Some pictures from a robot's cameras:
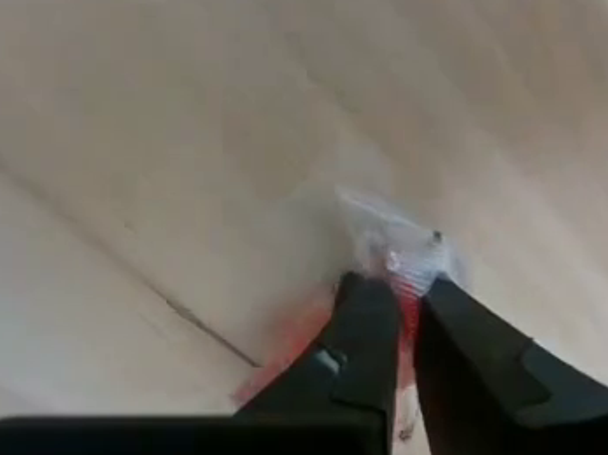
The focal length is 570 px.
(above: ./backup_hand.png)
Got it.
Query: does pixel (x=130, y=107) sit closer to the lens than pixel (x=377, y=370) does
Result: no
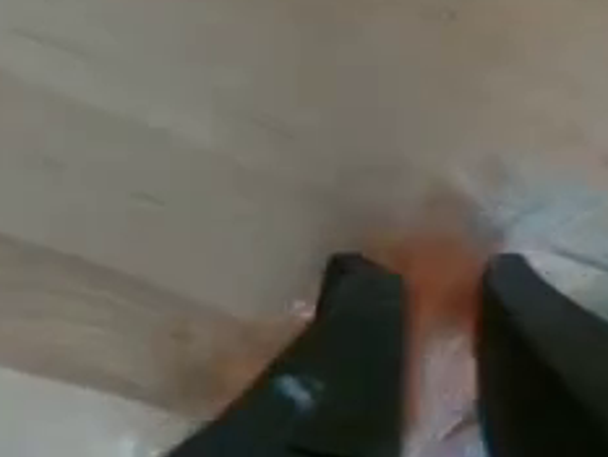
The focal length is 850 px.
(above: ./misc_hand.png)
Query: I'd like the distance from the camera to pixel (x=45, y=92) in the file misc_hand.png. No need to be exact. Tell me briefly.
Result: Somewhere near 96 millimetres.
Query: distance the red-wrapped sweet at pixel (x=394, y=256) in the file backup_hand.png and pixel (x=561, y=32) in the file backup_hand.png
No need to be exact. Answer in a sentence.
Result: That's roughly 48 millimetres.
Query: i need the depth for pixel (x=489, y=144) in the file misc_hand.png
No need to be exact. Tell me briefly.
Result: 101 millimetres or so.
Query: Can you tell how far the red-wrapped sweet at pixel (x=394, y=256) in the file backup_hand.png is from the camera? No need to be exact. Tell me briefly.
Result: 106 millimetres, roughly.
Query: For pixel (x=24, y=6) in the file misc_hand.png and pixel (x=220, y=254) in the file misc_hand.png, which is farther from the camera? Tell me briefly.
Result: Pixel (x=220, y=254) in the file misc_hand.png, by depth.
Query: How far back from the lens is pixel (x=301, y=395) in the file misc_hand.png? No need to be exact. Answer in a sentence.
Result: It's 71 millimetres away.
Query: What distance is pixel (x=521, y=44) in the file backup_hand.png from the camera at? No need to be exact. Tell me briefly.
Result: About 88 millimetres from the camera.
